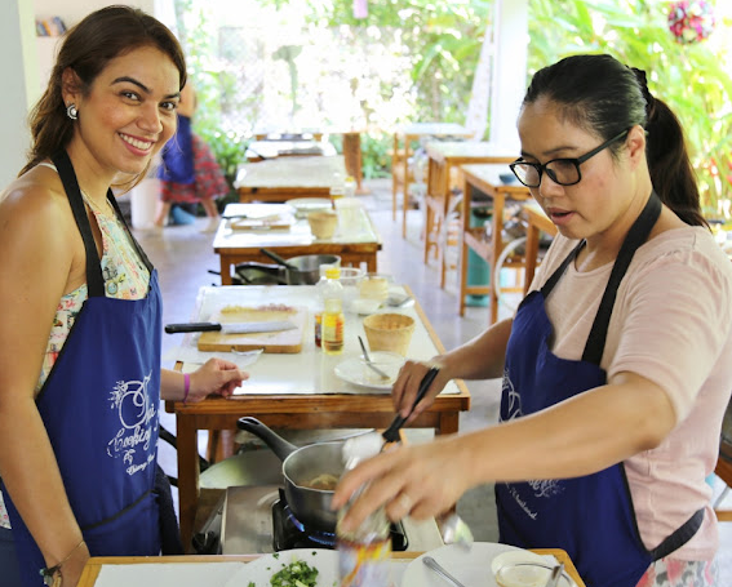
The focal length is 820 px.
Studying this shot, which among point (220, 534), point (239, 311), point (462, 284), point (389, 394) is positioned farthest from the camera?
point (462, 284)

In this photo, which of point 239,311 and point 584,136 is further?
point 239,311

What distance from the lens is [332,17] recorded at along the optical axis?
38.0ft

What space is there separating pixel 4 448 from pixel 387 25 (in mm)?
10979

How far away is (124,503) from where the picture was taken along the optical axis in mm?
1710

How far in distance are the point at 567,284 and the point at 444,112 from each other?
419 inches

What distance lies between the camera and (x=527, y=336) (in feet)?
5.71

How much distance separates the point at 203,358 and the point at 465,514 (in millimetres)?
1564

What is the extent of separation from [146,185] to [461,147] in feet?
11.4

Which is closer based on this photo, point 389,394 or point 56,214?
point 56,214

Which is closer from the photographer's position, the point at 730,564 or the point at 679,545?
the point at 679,545

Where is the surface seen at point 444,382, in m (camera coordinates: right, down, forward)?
(0.19, 0.22, 2.01)

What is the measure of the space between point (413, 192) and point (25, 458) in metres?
7.98

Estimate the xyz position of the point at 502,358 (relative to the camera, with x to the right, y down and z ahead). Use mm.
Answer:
(343, 162, 2063)

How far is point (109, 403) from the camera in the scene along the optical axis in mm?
1612

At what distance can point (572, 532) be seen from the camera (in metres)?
1.56

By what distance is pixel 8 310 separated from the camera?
4.74 ft

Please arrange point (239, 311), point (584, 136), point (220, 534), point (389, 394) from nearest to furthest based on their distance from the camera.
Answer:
point (584, 136) < point (220, 534) < point (389, 394) < point (239, 311)

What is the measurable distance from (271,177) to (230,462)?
3.32m

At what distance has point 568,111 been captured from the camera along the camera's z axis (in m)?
1.43

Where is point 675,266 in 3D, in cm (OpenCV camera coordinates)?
(52, -5, 138)

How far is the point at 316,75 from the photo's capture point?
11482 millimetres

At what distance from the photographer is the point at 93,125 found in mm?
1655
